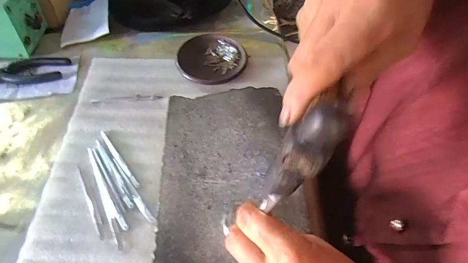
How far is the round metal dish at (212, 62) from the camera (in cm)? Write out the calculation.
Opposite edges: (176, 58), (248, 58)
True span ≈ 11.8 cm
Apparent span = 248 - 176 = 72 px
Focal length ≈ 290 px
Depth = focal length × true span / apparent span = 290 × 11.8 / 72 = 47.5 cm
